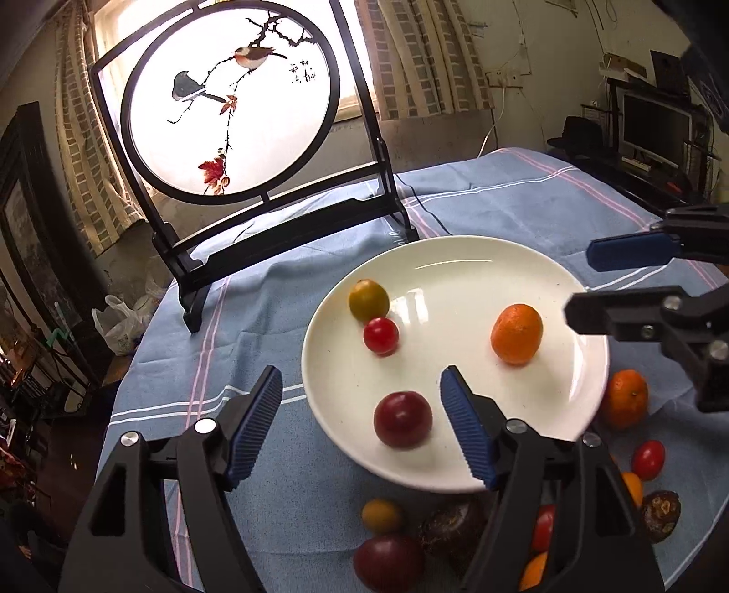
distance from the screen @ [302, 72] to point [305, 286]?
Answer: approximately 291 millimetres
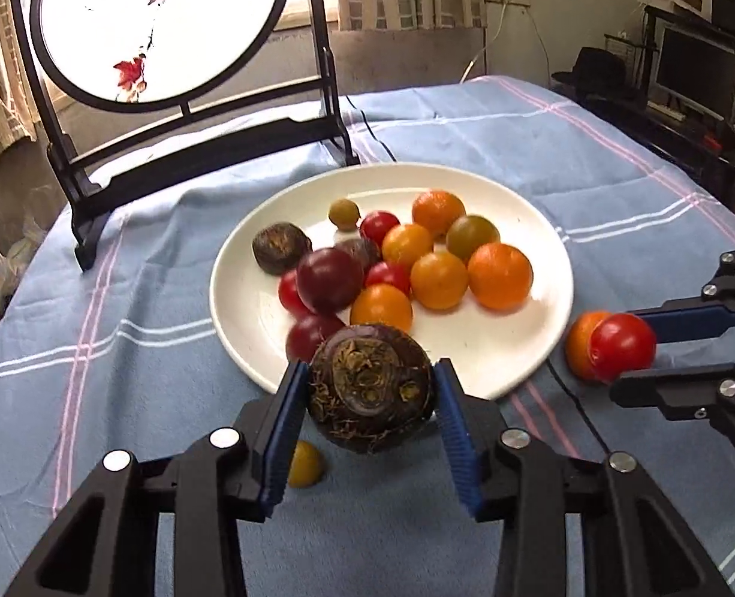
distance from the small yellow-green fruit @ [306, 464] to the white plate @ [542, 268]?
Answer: approximately 204 millimetres
